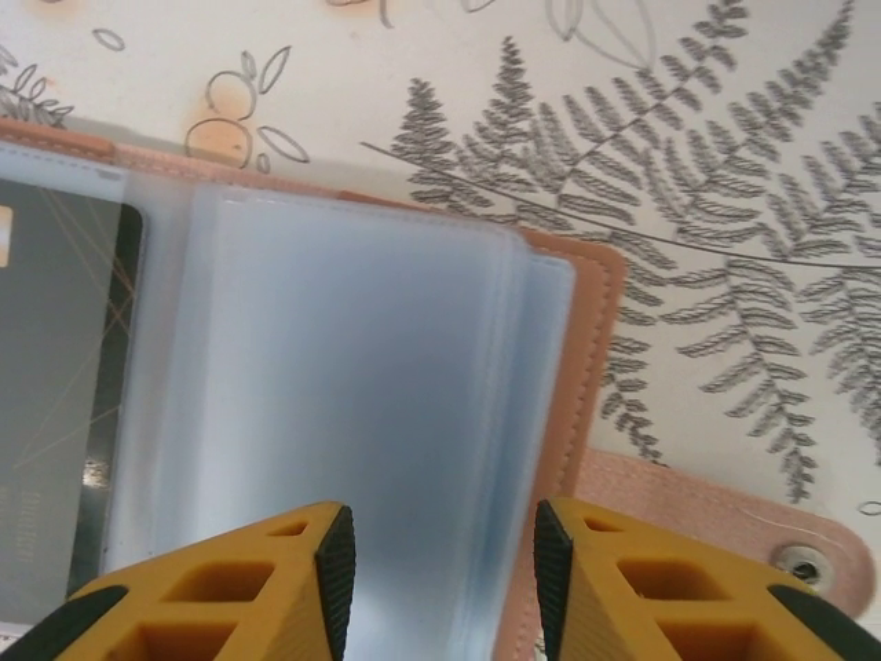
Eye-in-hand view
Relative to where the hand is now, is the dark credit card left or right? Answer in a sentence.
Aligning the TCP with the dark credit card requires a shift to the left.
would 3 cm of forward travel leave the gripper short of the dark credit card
No.
